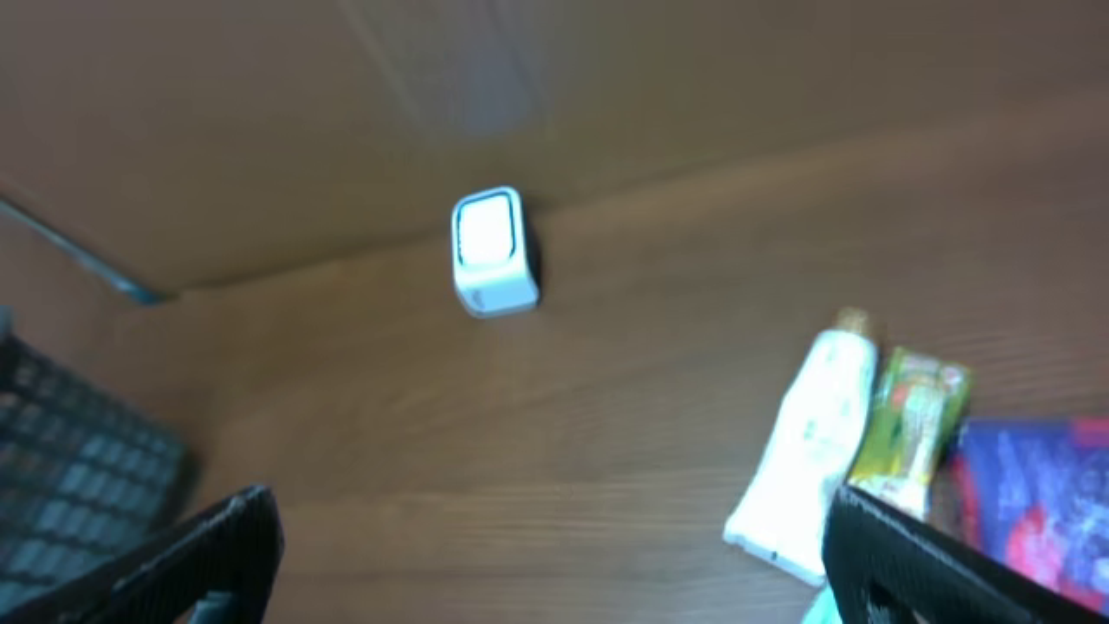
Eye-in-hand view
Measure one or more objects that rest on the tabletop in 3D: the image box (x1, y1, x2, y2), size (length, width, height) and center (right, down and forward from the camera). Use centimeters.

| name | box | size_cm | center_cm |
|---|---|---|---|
| white plastic box | [452, 185, 541, 317] | [11.1, 9.7, 8.9] | [-6.4, -6.7, 67.1] |

